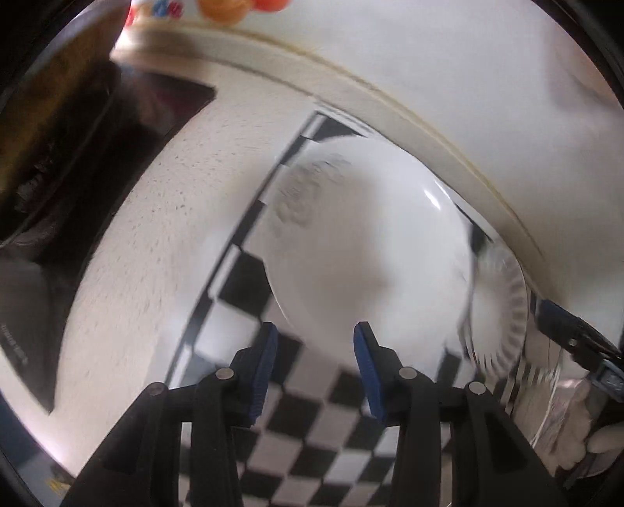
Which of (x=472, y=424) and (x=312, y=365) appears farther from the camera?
(x=312, y=365)

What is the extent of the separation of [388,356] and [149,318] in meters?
0.208

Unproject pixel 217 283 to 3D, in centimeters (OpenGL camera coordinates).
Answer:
(-8.7, -1.7, -20.7)

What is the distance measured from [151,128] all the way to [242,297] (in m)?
0.225

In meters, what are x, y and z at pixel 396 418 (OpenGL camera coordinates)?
(0.027, -0.049, -0.061)

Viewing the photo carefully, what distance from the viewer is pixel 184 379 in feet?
0.597

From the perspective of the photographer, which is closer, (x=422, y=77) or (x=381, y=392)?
(x=381, y=392)

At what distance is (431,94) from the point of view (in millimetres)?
214

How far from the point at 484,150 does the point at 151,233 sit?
0.418 metres

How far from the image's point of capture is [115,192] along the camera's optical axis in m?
0.183

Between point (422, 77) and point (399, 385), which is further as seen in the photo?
point (422, 77)

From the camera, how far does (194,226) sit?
210mm

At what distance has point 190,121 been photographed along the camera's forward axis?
0.221 metres

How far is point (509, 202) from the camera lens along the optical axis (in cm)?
28.2

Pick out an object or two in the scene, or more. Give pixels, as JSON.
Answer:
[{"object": "grey-flowered plate", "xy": [363, 250]}]

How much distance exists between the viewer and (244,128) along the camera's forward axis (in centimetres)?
24.4

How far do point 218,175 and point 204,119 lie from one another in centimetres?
8.7

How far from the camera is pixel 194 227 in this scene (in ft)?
0.687
